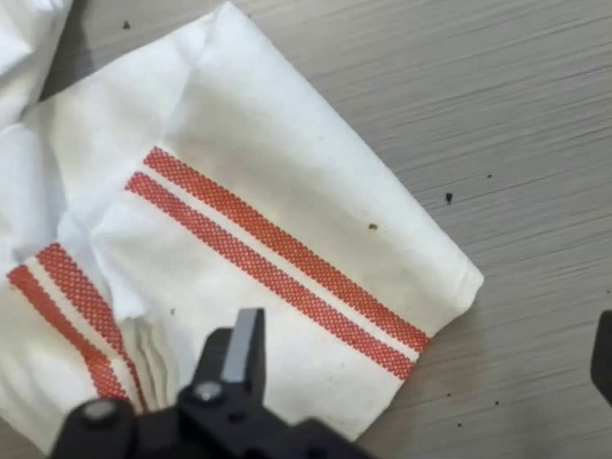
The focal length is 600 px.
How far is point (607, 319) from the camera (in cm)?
15.6
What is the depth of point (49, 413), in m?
0.220
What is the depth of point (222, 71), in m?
0.212
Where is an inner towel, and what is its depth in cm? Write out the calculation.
Pixel: (298, 172)
Opposite edges: (19, 432), (348, 126)
Size in the image = √((348 − 19)² + (432 − 126)²) = 449 px
Physical size ≈ 17.7 cm
Depth = focal length × physical size ÷ size in the image = 600 × 17.7 ÷ 449 = 23.7 cm
